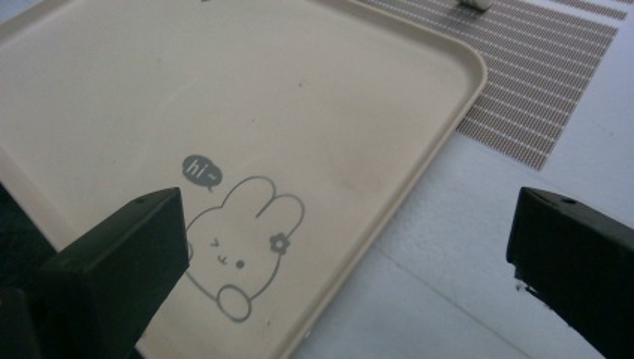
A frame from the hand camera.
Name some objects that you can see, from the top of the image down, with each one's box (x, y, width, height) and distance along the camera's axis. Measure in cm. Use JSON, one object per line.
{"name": "beige plastic tray", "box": [0, 0, 486, 359], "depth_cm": 21.8}
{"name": "brown woven placemat", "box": [359, 0, 268, 169], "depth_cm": 23.3}

